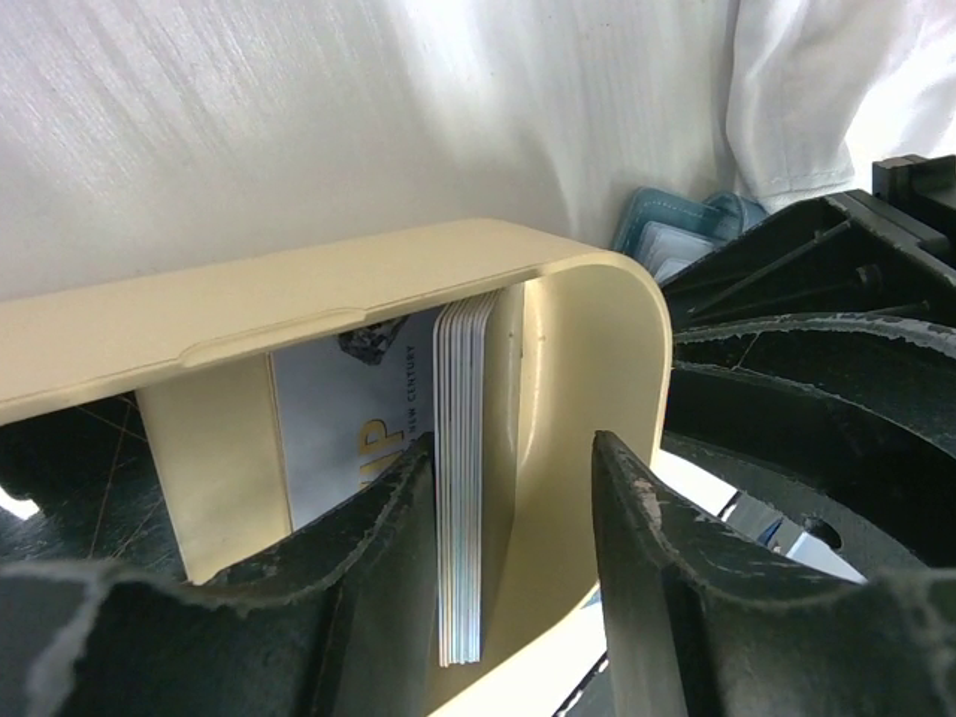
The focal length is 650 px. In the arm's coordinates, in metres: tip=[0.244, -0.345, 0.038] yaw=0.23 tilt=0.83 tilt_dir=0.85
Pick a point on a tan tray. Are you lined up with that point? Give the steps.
Tan tray: pixel (169, 335)
Spot straight below the gripper: (510, 436)
Offset right in the picture ≈ -0.066 m
Offset up in the picture ≈ 0.047 m
Picture right, in the arm's axes = (cos(yaw), sin(yaw)) = (cos(0.23), sin(0.23)) = (0.974, 0.228)
Picture up, in the arm's axes = (-sin(yaw), cos(yaw)) = (-0.228, 0.974)
Move = offset right × picture right + offset up × picture up = -0.066 × (0.974, 0.228) + 0.047 × (-0.228, 0.974) = (-0.075, 0.031) m
Target = tip + move = (0.244, -0.345) + (-0.075, 0.031) = (0.169, -0.314) m
Distance to move = √((-0.075)² + 0.031²) = 0.081 m
Lined up (within 0.02 m)? 0.081 ≥ 0.02, so no
